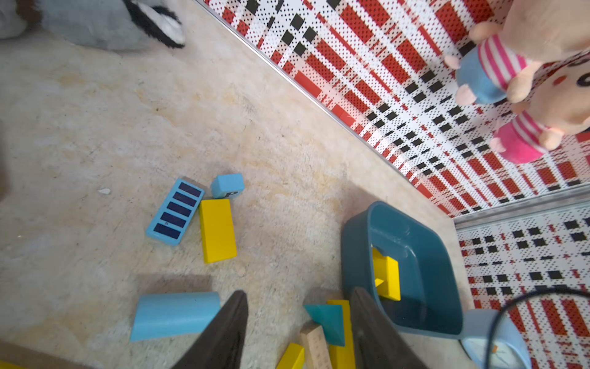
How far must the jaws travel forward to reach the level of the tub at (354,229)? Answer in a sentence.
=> The remaining forward travel before the fingers are even with the tub at (354,229) is 19.4cm.
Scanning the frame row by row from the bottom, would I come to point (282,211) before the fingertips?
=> No.
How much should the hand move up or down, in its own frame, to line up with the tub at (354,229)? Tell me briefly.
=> Move 11.9cm down.
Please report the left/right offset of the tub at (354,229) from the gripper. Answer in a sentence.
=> The arm's lateral step to align the jaws with the tub at (354,229) is 8.8cm right.
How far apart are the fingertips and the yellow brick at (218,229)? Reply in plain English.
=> Straight-line range from the fingertips to the yellow brick at (218,229): 15.0cm.
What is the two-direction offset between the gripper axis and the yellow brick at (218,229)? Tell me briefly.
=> Move 8.5cm left and 5.3cm down.
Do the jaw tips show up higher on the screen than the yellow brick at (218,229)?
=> No.
